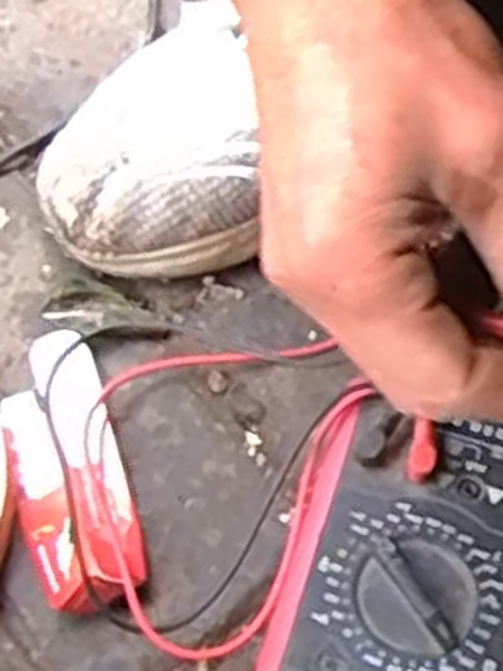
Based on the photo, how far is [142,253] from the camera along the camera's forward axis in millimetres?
495

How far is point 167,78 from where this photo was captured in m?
0.496

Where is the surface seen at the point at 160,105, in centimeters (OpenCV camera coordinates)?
(-3.8, -9.6, 49.1)

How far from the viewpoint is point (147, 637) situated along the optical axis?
1.401ft

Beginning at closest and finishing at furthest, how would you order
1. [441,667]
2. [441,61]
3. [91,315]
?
[441,61]
[441,667]
[91,315]

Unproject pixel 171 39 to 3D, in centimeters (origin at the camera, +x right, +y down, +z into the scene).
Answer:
(-3.5, -12.8, 50.7)

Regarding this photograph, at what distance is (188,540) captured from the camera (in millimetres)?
463

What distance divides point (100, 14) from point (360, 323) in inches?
13.86

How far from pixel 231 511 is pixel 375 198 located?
211 millimetres

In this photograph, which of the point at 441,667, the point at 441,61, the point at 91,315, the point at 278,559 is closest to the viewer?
the point at 441,61

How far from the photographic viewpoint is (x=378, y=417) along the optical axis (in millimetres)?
446

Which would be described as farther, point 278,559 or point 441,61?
point 278,559

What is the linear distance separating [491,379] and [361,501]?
0.455 feet

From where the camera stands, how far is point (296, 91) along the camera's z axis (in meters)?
0.298

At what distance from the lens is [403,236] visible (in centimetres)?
29.1

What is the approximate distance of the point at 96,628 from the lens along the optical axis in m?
0.445

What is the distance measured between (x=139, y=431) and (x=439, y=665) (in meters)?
0.151

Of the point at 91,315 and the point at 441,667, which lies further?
the point at 91,315

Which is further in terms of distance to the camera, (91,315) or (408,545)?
(91,315)

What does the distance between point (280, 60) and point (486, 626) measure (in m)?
0.217

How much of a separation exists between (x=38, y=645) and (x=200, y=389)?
0.120 m

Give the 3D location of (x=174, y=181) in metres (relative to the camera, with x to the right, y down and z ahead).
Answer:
(-0.031, -0.063, 0.478)

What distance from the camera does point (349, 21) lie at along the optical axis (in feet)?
0.964
